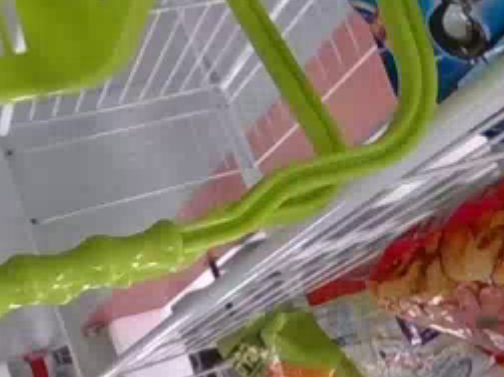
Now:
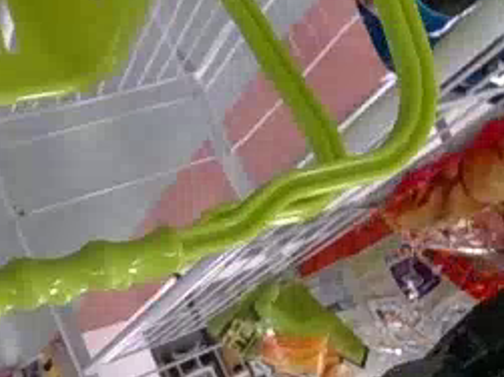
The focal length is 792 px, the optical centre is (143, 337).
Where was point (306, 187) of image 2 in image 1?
moved
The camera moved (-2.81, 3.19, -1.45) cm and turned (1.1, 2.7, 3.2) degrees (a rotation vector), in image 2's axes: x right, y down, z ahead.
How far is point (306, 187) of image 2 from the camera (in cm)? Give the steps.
In image 1: it moved, so can't triangulate
Depth ≈ 19.7 cm
